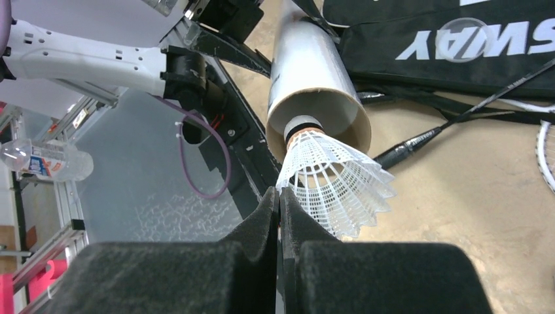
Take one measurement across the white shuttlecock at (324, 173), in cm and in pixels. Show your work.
True span ≈ 6.6 cm
Edges: (288, 144), (376, 216)
Span in the image = √((376 − 288)² + (216 − 144)²) = 114 px
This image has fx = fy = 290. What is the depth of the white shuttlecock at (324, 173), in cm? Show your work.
Depth = focal length × true span ÷ span in the image = 290 × 6.6 ÷ 114 = 16.8 cm
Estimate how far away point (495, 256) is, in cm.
34.0
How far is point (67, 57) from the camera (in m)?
0.388
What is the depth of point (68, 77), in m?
0.409
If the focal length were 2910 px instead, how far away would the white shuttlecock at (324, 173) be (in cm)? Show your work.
Depth = focal length × true span ÷ span in the image = 2910 × 6.6 ÷ 114 = 168.5 cm
